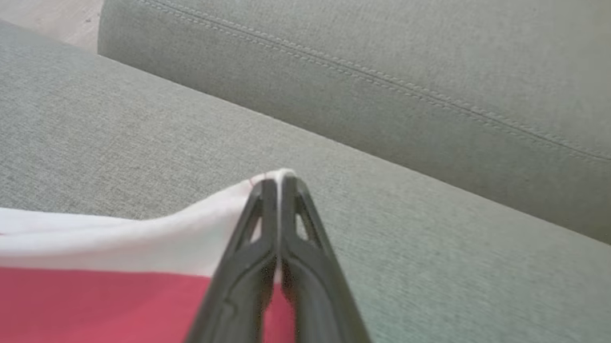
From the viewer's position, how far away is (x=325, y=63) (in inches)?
13.55

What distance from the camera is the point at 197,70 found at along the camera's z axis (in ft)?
1.224

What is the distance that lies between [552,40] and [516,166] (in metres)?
0.140

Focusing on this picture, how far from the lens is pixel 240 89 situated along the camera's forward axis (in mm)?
370

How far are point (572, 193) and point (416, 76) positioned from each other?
0.164 meters

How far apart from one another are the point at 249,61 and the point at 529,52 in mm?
253

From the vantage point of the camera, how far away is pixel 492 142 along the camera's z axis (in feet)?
1.110

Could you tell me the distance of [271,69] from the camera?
1.170 feet

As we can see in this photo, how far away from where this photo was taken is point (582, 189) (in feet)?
1.130

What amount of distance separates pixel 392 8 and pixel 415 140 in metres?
0.127

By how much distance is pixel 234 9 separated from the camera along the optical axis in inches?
14.10

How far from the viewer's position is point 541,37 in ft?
1.252

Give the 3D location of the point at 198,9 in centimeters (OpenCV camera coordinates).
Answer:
(-10.0, -15.2, 35.9)

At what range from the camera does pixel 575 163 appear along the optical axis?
1.106ft

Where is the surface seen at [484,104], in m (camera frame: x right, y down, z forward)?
(0.146, -0.056, 0.335)

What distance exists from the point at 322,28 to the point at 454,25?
4.80 inches

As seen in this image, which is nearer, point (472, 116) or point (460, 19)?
point (472, 116)

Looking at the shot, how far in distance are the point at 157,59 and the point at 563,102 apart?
369 mm

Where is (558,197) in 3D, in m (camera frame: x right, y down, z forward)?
(0.214, 0.022, 0.350)
